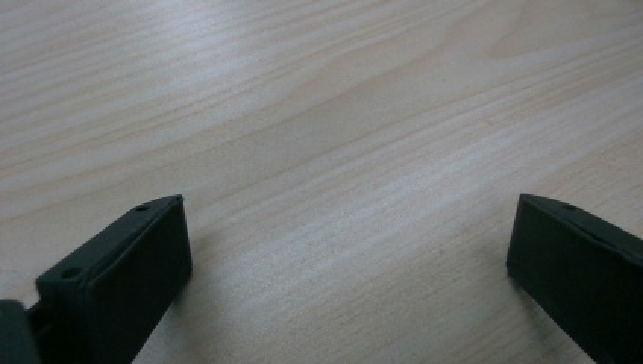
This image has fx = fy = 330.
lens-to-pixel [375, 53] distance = 5.6 inches
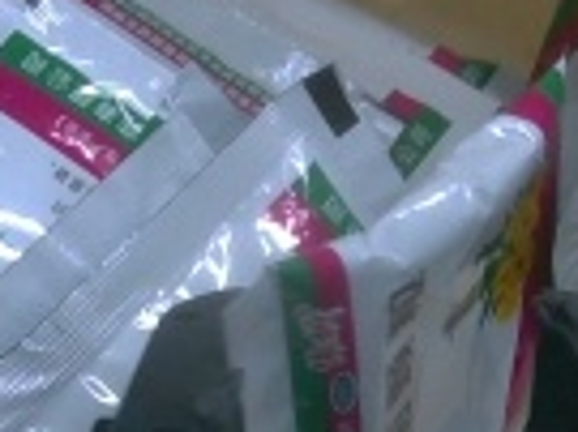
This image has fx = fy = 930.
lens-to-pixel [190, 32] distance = 6.9 inches
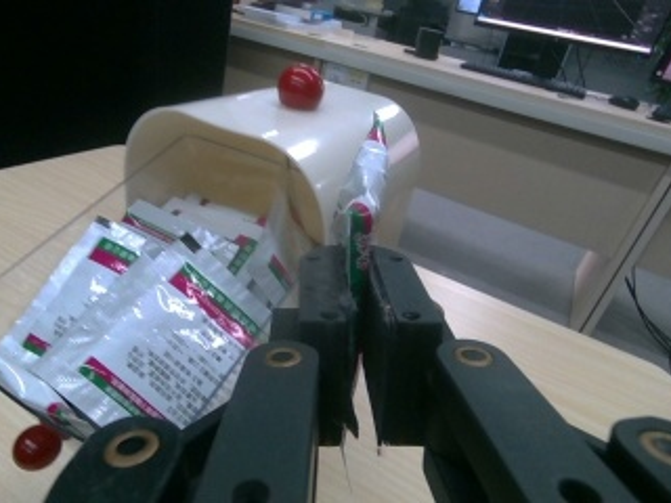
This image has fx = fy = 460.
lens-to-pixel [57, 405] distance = 5.8 inches
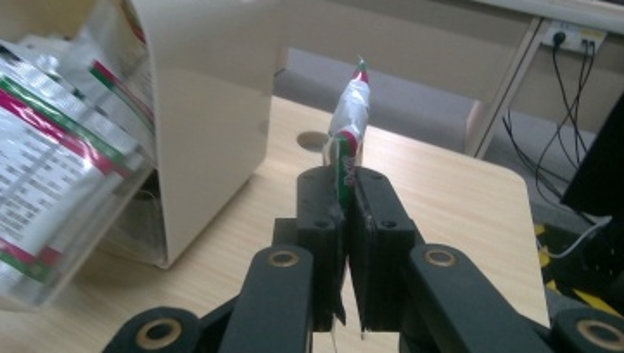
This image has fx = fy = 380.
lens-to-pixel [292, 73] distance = 85.5 inches
